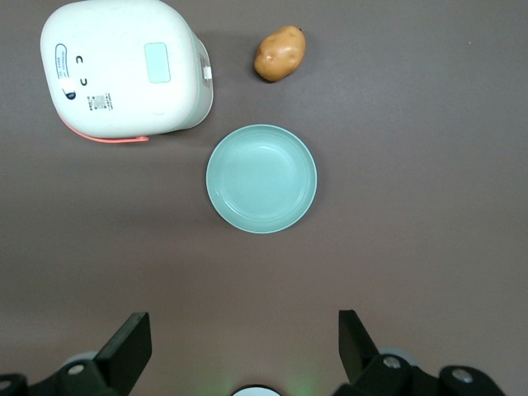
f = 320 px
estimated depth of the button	374 millimeters
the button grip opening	25 millimeters
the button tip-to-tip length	44 millimeters
